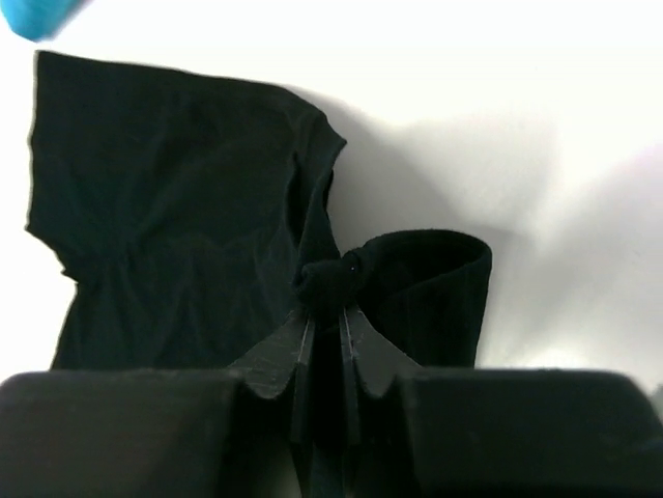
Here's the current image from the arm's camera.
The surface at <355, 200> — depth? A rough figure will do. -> 0.25 m
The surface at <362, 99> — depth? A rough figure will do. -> 0.24 m
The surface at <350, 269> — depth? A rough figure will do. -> 0.13 m
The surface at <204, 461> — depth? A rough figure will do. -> 0.04 m
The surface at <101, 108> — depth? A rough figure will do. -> 0.35 m
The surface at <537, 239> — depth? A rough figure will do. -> 0.20 m
